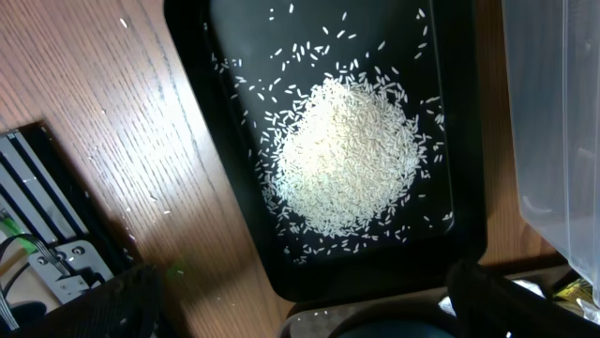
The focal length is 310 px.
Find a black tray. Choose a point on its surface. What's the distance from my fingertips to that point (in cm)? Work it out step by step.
Where the fingertips would meet: pixel (298, 277), depth ≈ 9.5 cm
Black tray: pixel (226, 29), depth ≈ 22.6 cm
Forward = object depth − fingertip depth = 22.6 − 9.5 = 13.1 cm
Right of the fingertips ≈ -5.5 cm
Down from the fingertips ≈ -13.8 cm
Straight-line distance = √(forward² + right² + down²) = √(13.1² + (-5.5)² + (-13.8)²) = 19.8 cm
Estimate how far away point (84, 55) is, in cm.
23.8
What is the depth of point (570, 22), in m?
0.17
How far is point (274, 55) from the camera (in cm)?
23.3
